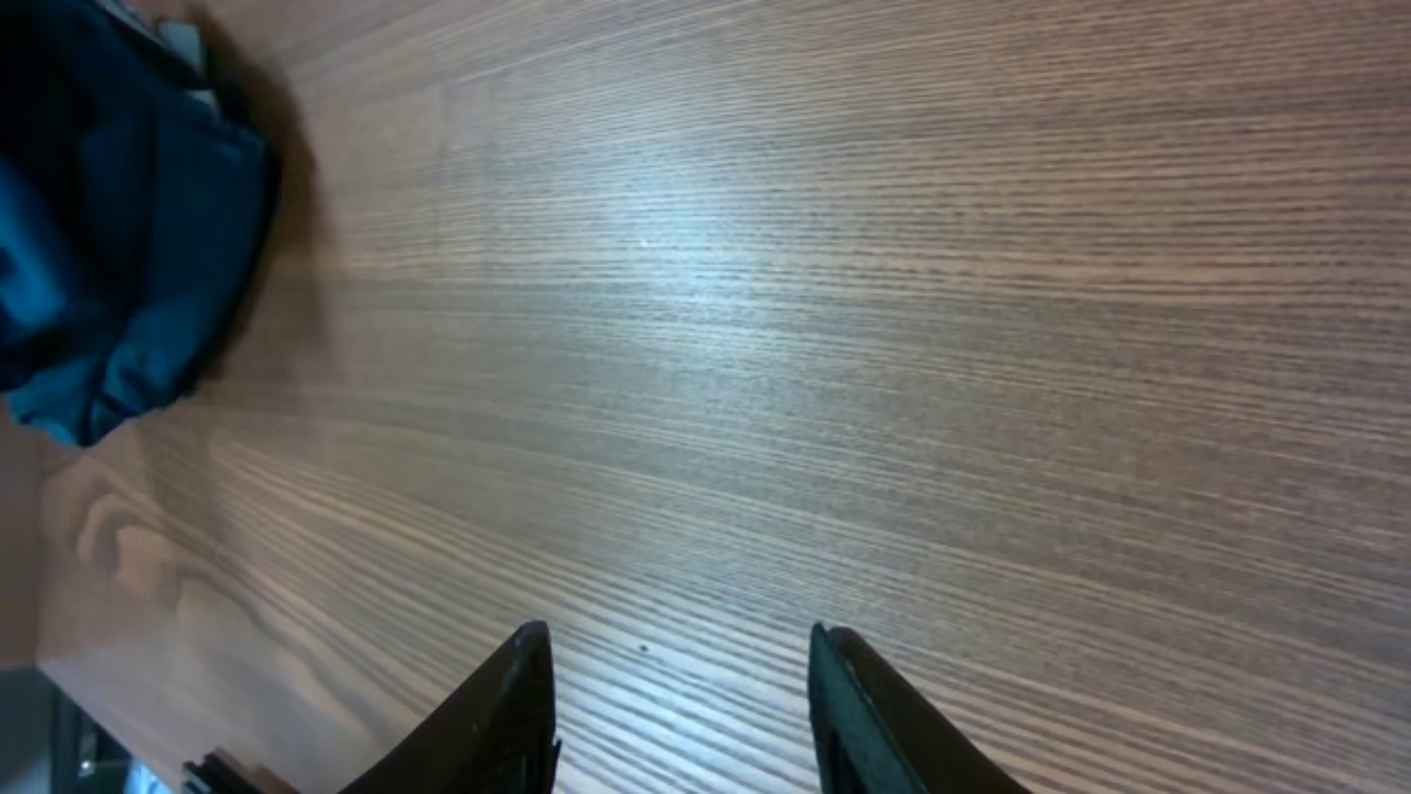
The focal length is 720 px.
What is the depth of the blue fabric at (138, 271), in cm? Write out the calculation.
True size ≈ 23.2 cm
Edge pixels: (138, 45), (138, 413)
Size in the image = 413 − 45 = 368 px
Depth = focal length × true size ÷ size in the image = 720 × 23.2 ÷ 368 = 45.4 cm
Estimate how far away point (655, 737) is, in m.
0.299
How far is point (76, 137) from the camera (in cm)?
39.2
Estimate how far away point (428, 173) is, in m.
0.380
